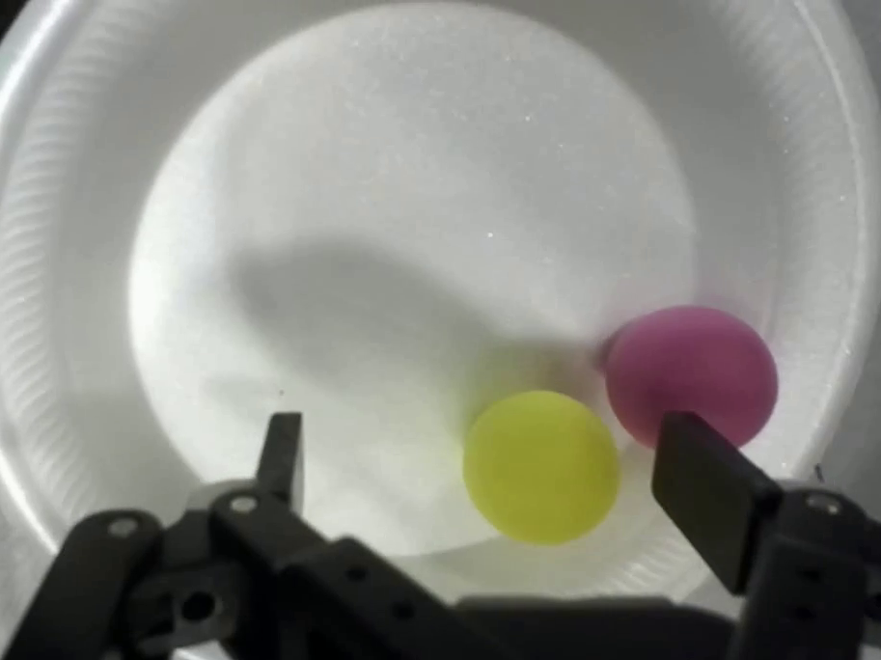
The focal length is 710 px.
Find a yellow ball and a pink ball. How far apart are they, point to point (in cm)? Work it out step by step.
Yellow ball: pixel (540, 467), depth ≈ 18.1 cm
Pink ball: pixel (697, 371), depth ≈ 17.7 cm
Gap across the image ≈ 4.5 cm
Depth gap = 18.1 - 17.7 = 0.4 cm
Distance = sqrt(gap across the image^2 + depth gap^2) = sqrt(4.5^2 + 0.4^2) = 4.5 cm
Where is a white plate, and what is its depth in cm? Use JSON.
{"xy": [397, 154], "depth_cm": 17.7}
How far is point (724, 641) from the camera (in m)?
0.088
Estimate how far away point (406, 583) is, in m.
0.092
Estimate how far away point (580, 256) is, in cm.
19.4
